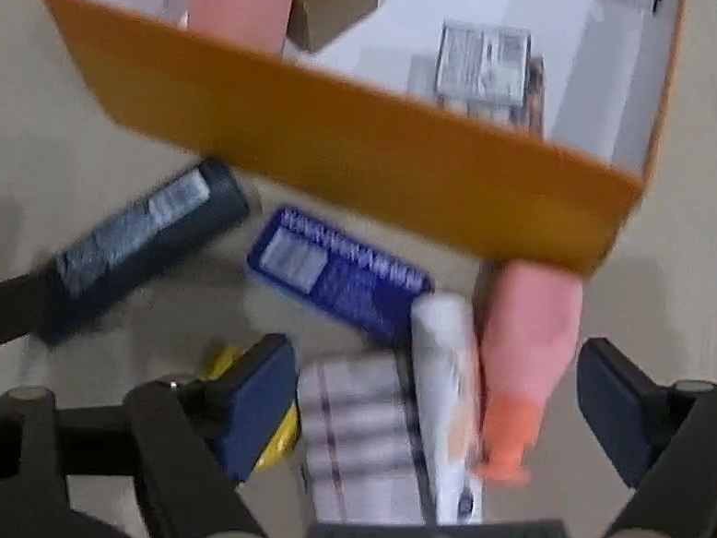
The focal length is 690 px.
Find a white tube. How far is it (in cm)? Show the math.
Position in the image: (447, 362)
Opposite edges: (418, 409), (478, 408)
Apparent size = sqrt((478 - 418)^2 + (409 - 408)^2) = 60 px
True size ≈ 2.6 cm
Depth = focal length * true size / apparent size = 690 * 2.6 / 60 = 29.9 cm
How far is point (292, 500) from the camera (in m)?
0.300
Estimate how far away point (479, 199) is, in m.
0.303
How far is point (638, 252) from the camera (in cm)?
37.4
